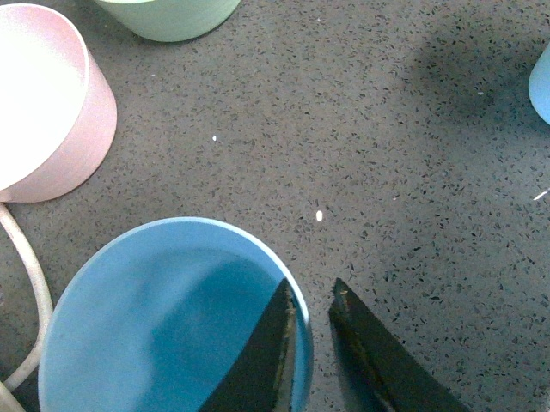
Prompt: Looking at this photo, what's the depth of the cup located at (154, 318) (centimeters)? Tell me briefly.
Response: Approximately 14.7 cm.

Prompt: Pixel (350, 353) and pixel (64, 314): which one is nearer to the camera? Answer in a sentence.
Response: Pixel (350, 353) is nearer.

Prompt: does pixel (522, 220) exceed 39 cm in distance from the camera
Yes or no?
Response: no

Prompt: Is the separation between pixel (88, 124) and the camera under 8.4 cm? Yes or no?
Response: no

